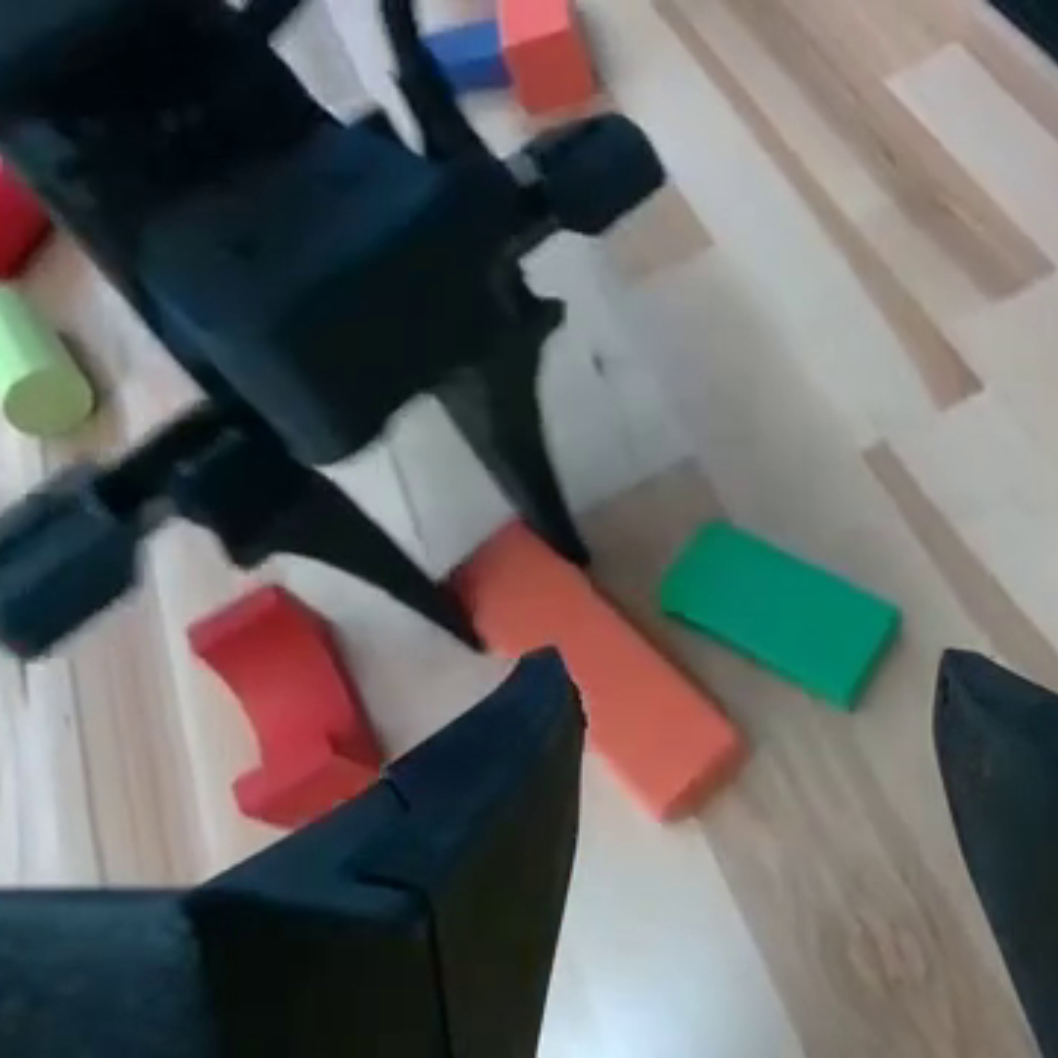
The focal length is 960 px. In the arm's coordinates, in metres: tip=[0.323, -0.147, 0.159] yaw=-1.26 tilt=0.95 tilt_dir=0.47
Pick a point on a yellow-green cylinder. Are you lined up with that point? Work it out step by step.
Yellow-green cylinder: pixel (36, 383)
Where the gripper would land if lowered straight down: (842, 941)
Error right in the picture ~ -0.262 m
Error up in the picture ~ 0.186 m
Picture right, in the arm's axes = (cos(yaw), sin(yaw)) = (cos(-1.26), sin(-1.26)) = (0.306, -0.952)
Picture up, in the arm's axes = (-sin(yaw), cos(yaw)) = (0.952, 0.306)
Move = error right * picture right + error up * picture up = -0.262 * (0.306, -0.952) + 0.186 * (0.952, 0.306) = (0.097, 0.306) m
New position = tip + move = (0.323, -0.147) + (0.097, 0.306) = (0.420, 0.159) m
Length of the move = sqrt(0.097**2 + 0.306**2) = 0.321 m
Lined up (within 0.02 m)? 0.321 >= 0.02, so no
